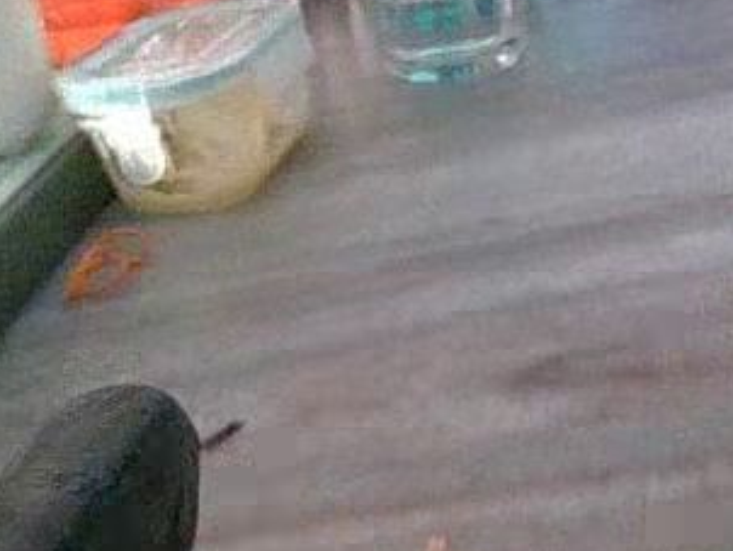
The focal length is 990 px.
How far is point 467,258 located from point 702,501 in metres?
0.108

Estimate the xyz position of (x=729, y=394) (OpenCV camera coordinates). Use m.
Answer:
(0.069, 0.022, 0.180)

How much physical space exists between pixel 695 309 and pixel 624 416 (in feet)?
0.132

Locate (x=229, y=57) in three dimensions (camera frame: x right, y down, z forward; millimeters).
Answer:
(-40, -64, 305)

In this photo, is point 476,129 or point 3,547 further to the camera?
point 476,129

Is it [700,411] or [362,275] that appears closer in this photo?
[700,411]

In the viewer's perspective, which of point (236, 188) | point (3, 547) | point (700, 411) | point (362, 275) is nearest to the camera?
point (3, 547)

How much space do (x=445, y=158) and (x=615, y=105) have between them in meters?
0.061

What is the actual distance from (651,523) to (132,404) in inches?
3.80

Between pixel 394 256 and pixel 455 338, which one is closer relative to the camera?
pixel 455 338

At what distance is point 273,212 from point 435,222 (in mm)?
56

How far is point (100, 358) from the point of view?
249 mm

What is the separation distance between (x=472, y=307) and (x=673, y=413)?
2.48 inches

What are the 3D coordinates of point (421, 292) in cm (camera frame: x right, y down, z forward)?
(1.4, 0.4, 24.2)

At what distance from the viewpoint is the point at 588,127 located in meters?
0.312

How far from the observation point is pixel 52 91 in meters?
0.336

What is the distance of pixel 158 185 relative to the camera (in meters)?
0.316

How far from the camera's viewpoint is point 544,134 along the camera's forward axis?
0.314 meters

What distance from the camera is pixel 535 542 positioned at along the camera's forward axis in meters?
0.158

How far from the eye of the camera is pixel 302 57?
1.083 feet

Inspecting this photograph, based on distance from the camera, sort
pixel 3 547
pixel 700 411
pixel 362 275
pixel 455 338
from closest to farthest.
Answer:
pixel 3 547
pixel 700 411
pixel 455 338
pixel 362 275

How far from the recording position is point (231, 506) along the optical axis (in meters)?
0.185

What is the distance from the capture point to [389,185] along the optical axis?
12.03 inches
